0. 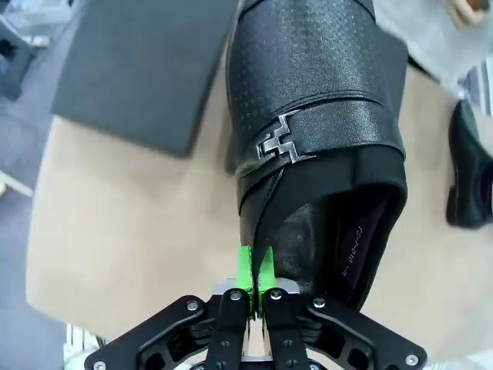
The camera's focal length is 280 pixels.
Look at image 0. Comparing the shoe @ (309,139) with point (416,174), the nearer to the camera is the shoe @ (309,139).
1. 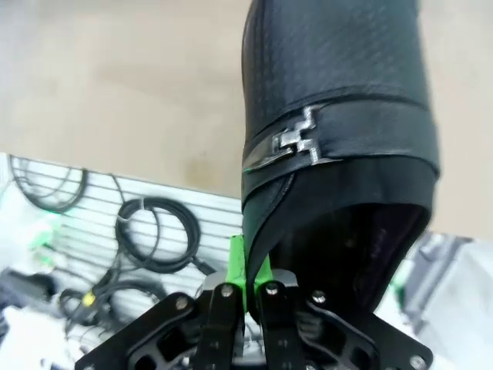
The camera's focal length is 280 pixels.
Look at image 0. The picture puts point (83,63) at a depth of 0.304 m.
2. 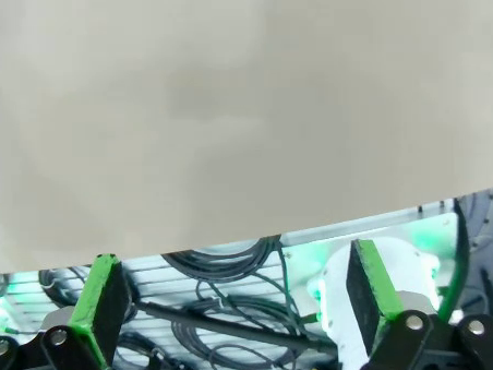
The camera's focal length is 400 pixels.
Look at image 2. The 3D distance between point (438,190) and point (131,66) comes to 0.245 m.
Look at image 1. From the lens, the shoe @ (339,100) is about 0.095 m away.
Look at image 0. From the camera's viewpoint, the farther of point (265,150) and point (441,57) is point (441,57).
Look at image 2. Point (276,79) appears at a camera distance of 0.248 m.
